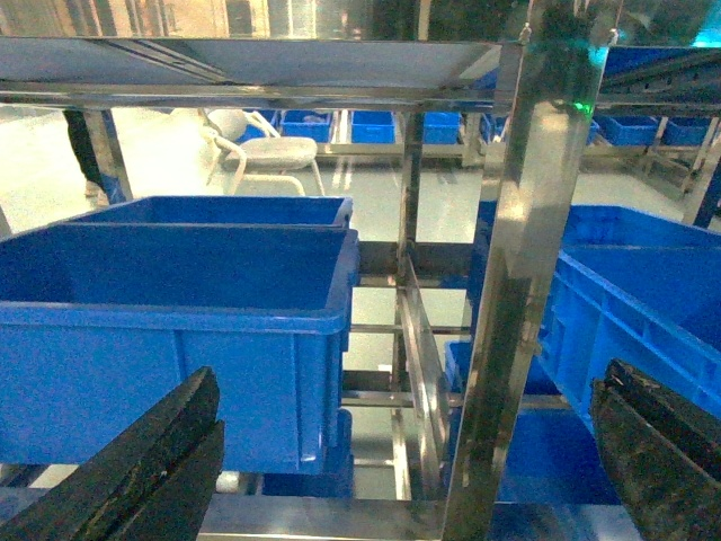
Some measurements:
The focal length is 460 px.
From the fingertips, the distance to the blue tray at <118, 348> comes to 14.3 in.
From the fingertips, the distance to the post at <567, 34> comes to 6.6 in.
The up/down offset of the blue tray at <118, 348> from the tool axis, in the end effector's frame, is 6.9 in down.
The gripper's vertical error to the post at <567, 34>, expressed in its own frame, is 2.5 in up.
